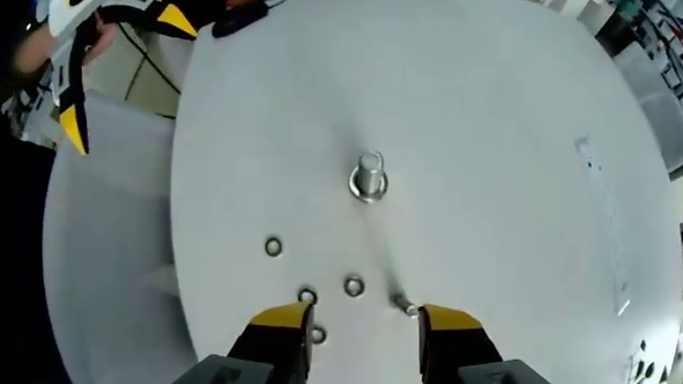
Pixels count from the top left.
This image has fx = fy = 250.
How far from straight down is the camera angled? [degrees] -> 18°
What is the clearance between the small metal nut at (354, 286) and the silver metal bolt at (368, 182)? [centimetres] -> 7 centimetres
